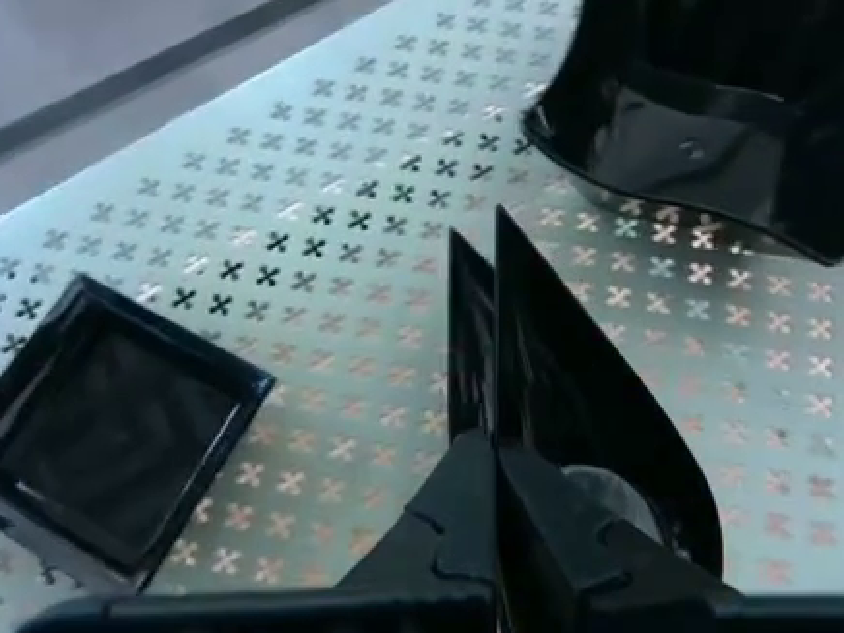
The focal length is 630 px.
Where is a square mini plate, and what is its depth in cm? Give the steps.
Pixel: (82, 457)
Edge pixels: (25, 545), (169, 322)
Size in pixels = √((169 - 25)² + (545 - 322)²) = 265 px
Physical size ≈ 6.4 cm
Depth = focal length × physical size / size in pixels = 630 × 6.4 / 265 = 15.2 cm
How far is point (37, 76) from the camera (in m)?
1.503
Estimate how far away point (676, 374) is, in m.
0.170
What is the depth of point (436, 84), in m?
0.204
